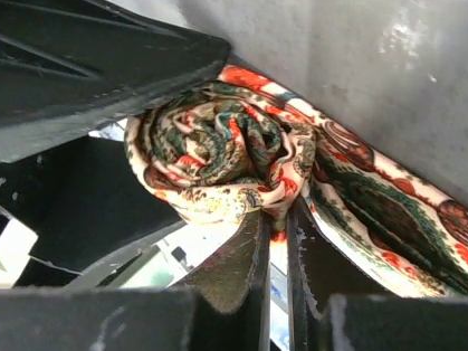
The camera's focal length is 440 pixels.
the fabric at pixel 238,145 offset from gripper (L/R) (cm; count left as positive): 1.2
